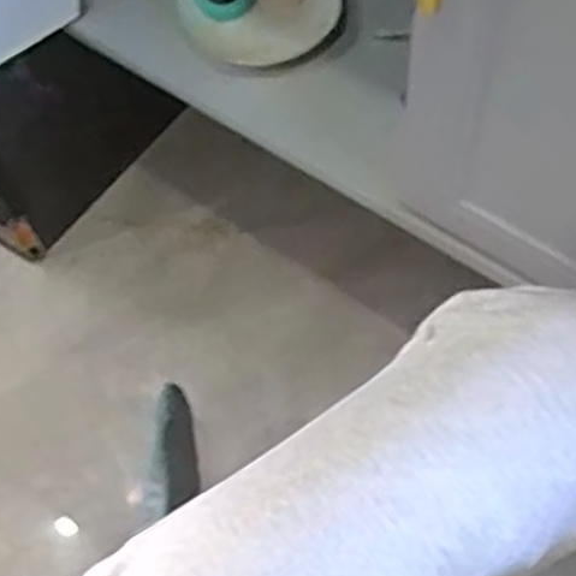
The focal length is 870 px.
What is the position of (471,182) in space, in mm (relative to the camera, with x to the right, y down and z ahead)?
(108, -62, 504)

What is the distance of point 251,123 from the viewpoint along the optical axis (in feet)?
2.287

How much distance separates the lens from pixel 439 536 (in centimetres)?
39.7

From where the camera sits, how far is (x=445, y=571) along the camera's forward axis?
0.401 meters

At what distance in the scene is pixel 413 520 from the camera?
1.292 ft

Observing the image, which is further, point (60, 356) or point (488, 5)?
point (60, 356)

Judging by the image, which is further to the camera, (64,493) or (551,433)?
(64,493)

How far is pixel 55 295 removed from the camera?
36.17 inches

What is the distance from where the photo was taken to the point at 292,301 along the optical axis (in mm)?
879

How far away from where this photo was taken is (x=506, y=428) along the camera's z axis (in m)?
0.396

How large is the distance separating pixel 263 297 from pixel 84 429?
21.1 centimetres

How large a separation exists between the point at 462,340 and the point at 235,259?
0.494 meters

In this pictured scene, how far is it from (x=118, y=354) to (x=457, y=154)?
0.483 metres

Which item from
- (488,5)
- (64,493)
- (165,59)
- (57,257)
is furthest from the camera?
(57,257)

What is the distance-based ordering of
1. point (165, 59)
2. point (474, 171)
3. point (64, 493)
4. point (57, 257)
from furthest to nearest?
1. point (57, 257)
2. point (64, 493)
3. point (165, 59)
4. point (474, 171)

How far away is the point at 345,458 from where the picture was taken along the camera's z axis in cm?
40.4

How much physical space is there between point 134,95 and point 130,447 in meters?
0.344

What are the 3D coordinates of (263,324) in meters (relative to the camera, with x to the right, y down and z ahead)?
(-0.023, 0.036, 0.877)

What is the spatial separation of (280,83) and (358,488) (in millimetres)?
377

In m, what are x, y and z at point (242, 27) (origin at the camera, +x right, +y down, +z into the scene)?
(-0.034, -0.198, 0.659)

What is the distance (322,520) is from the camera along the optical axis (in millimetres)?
391

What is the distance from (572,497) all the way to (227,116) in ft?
1.345

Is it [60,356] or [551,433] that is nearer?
[551,433]
